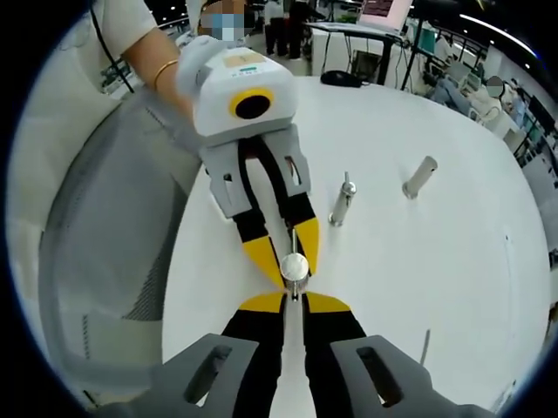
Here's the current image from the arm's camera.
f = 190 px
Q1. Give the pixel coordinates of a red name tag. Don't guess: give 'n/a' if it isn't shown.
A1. n/a

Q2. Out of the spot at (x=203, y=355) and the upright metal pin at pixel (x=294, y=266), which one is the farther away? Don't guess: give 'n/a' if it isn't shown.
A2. the upright metal pin at pixel (x=294, y=266)

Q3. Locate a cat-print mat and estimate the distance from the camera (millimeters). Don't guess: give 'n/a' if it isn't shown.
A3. n/a

